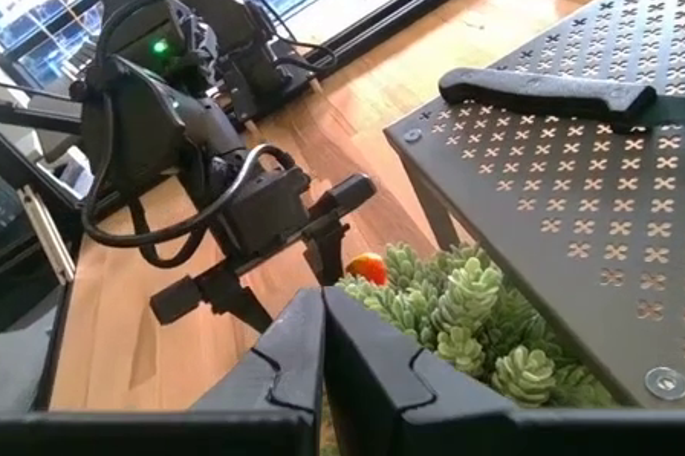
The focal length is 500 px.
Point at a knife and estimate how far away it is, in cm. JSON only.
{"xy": [626, 104], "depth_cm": 19.9}
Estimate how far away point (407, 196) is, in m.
0.451
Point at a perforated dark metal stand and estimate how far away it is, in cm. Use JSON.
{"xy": [612, 218], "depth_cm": 18.1}
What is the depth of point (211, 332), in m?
0.457
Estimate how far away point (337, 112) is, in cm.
62.3
